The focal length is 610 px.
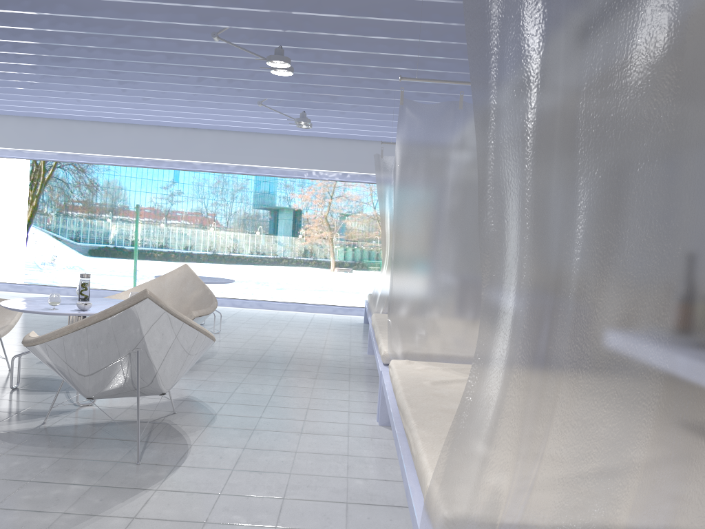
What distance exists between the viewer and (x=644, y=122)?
1262 millimetres

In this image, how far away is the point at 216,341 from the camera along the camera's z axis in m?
5.78

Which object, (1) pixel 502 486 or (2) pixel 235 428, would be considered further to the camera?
(2) pixel 235 428

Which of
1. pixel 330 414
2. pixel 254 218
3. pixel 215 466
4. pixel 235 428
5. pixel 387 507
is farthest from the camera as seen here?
pixel 254 218

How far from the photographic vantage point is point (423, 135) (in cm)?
345

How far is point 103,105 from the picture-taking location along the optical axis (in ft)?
24.1

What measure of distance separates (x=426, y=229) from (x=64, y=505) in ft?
7.27

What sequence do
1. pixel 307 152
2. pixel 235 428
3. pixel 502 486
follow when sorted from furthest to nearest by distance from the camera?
pixel 307 152 > pixel 235 428 > pixel 502 486

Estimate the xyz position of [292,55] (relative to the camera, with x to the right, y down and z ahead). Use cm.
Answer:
(-49, -168, 492)

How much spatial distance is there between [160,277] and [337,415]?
7.02 ft

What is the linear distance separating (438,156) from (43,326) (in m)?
4.50

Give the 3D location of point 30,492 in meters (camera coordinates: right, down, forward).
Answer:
(-1.21, 0.86, 2.30)

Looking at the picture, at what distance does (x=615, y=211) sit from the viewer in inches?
50.4

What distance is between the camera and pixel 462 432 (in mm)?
1345

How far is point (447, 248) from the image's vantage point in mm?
3486

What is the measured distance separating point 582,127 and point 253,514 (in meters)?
1.76

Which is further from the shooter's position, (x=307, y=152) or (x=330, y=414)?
(x=307, y=152)

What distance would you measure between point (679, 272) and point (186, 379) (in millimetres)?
3577

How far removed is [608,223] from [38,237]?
10702 millimetres

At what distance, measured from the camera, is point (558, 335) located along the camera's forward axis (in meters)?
1.30

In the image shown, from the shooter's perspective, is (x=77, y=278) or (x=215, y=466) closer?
(x=215, y=466)

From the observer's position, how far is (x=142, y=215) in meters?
10.3

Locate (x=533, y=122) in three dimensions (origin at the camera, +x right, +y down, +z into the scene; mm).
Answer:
(364, -285, 1228)
